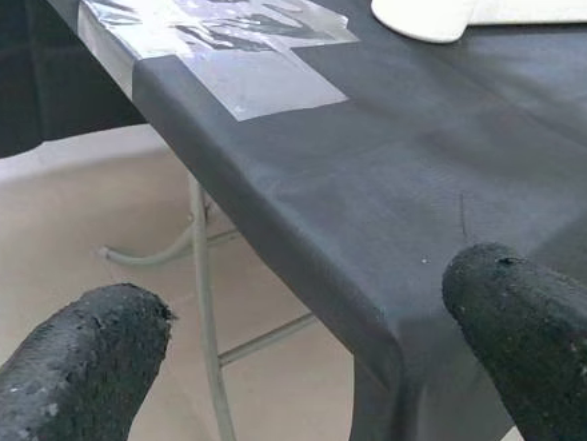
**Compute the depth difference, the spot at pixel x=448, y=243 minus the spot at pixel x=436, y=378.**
~3.6 centimetres

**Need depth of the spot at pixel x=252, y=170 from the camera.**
~21.6 centimetres

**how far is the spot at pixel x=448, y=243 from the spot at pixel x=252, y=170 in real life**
~8.0 centimetres

